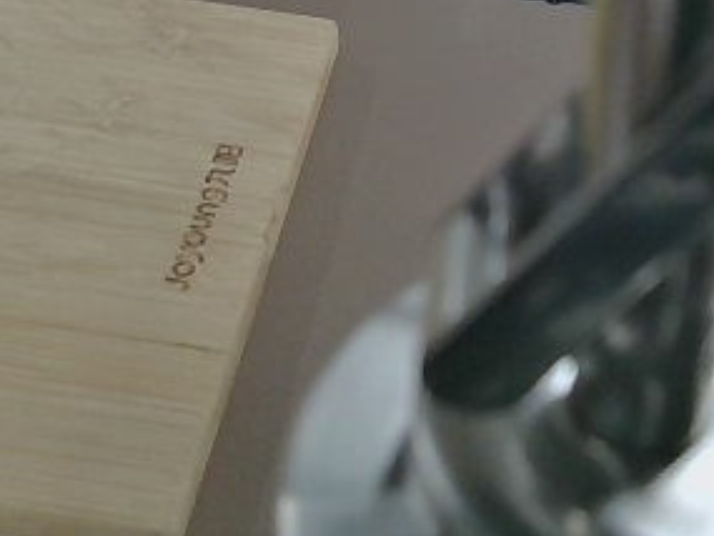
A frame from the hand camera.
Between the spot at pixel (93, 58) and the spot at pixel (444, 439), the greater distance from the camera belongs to the spot at pixel (93, 58).
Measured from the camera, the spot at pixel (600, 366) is 13.9 centimeters away.
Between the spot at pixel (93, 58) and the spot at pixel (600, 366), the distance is 36.6 centimeters.
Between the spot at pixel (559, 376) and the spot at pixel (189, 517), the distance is 22.6 centimeters.
